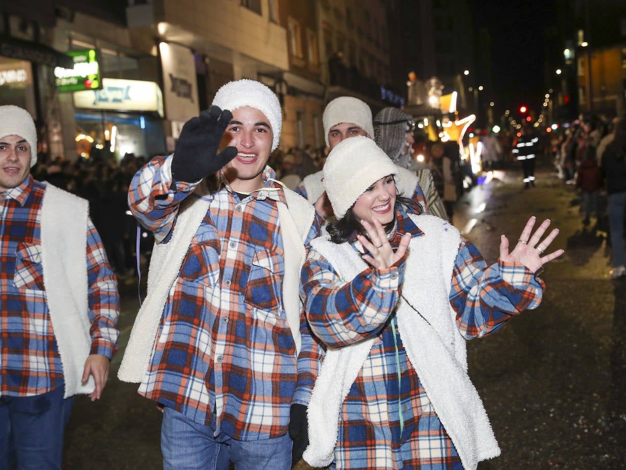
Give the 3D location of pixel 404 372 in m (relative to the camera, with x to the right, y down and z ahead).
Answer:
(0.33, 0.49, 2.69)

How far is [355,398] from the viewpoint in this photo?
2693 millimetres

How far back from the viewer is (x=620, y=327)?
7457 mm

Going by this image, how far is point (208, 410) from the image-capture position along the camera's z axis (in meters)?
2.66

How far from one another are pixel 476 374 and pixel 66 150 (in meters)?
12.7

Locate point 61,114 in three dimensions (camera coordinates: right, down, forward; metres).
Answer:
(-5.61, -2.70, 16.64)

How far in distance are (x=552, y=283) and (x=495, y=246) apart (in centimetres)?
329

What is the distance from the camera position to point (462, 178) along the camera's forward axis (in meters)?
23.3

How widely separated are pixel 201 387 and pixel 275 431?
1.00 ft

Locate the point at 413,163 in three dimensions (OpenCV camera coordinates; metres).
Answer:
(0.70, -0.50, 5.26)

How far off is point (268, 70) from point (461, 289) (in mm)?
26496

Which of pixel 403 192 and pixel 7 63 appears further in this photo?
pixel 7 63

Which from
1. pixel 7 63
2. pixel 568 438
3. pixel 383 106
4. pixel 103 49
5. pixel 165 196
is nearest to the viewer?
pixel 165 196

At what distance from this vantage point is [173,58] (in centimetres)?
2136

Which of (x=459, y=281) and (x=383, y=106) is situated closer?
(x=459, y=281)

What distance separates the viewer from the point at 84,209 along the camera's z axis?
3.49 m

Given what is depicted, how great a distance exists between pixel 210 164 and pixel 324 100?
117ft

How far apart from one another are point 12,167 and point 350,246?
64.9 inches

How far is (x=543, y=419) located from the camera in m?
5.21

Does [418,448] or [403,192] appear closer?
[418,448]

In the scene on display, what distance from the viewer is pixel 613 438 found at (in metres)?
4.82

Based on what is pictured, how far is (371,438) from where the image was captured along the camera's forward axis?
105 inches

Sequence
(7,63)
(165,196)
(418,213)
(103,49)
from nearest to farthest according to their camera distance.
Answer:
(165,196)
(418,213)
(7,63)
(103,49)
